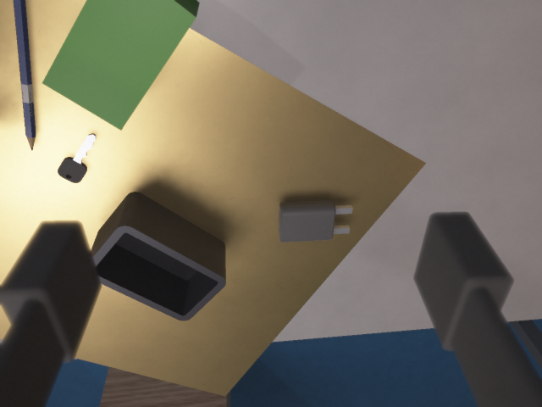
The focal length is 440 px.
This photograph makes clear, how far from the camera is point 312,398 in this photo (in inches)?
84.44

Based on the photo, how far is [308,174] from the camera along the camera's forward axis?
1.223 ft

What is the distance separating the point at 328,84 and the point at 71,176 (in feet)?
0.700

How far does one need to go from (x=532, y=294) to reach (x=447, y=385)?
197.3 centimetres

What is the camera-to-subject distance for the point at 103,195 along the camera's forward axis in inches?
14.41

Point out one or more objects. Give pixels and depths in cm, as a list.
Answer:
- key (76, 162): 34.3 cm
- block (118, 53): 26.0 cm
- tray (154, 267): 40.5 cm
- plug (310, 220): 38.0 cm
- pencil (24, 69): 29.8 cm

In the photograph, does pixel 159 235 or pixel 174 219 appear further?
pixel 174 219

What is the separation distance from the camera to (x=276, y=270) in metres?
0.432

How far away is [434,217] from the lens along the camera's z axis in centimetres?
8.2

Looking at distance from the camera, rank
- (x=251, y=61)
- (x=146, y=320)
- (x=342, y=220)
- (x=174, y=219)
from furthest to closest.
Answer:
(x=146, y=320) → (x=342, y=220) → (x=174, y=219) → (x=251, y=61)

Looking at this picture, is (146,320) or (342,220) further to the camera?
(146,320)

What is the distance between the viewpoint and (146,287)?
381 mm

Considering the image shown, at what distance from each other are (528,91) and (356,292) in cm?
24.1

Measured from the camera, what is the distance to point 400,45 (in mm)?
319

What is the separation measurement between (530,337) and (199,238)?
3.925 ft

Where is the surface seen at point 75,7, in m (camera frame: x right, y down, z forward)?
(-0.126, -0.127, 0.286)

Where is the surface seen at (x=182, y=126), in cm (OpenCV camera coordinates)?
(-6.8, -5.9, 33.8)

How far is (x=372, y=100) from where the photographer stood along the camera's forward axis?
34.1cm
